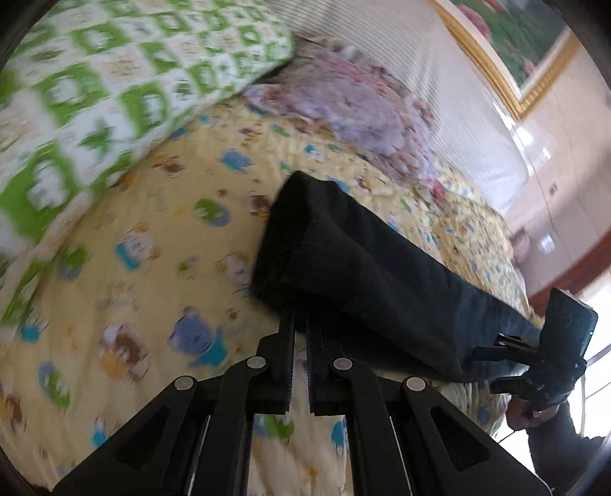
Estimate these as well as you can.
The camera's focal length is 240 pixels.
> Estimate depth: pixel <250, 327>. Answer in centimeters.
Approx. 13.8 cm.
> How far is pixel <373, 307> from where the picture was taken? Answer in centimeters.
Approx. 14.2 cm.
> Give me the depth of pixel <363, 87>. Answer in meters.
Approx. 0.358 m.
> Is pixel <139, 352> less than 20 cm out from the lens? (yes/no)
Yes.
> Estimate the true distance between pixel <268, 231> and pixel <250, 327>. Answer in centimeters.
Approx. 7.1 cm.
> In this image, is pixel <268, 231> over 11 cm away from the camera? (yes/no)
Yes.
